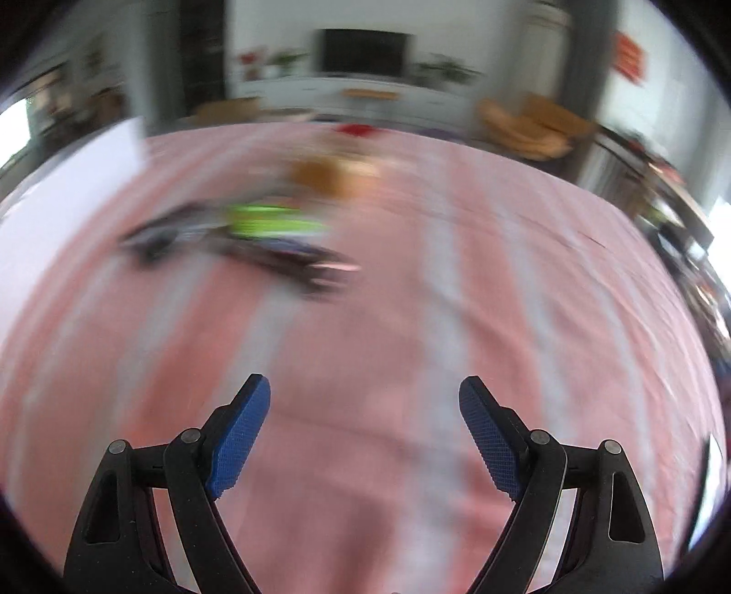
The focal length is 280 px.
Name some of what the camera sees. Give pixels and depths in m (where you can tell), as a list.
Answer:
- box wall (69, 183)
- brown bag (329, 176): 0.227 m
- lime packet (274, 224): 0.189 m
- dark bar (293, 261): 0.176 m

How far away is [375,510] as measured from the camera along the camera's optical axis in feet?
0.33

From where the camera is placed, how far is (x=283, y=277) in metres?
0.19

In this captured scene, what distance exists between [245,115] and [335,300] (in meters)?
2.83

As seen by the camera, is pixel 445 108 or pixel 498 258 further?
pixel 445 108

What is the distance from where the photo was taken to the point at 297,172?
231 millimetres

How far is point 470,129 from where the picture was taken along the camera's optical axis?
7.071ft

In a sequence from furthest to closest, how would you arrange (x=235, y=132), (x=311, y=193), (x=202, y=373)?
1. (x=235, y=132)
2. (x=311, y=193)
3. (x=202, y=373)

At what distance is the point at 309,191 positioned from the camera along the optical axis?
9.49 inches

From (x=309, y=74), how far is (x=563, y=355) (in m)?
3.07

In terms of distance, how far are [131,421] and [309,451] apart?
10.6 cm

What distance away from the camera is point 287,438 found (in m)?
0.12

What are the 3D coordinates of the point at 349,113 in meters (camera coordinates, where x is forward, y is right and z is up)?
(2.242, -0.111, 1.793)

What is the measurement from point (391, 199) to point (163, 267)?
0.22m

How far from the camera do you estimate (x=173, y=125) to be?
7.592 feet

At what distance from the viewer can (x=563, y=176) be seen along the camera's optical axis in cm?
180.6

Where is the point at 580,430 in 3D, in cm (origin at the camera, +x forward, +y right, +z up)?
(12.6, 14.0, -8.1)
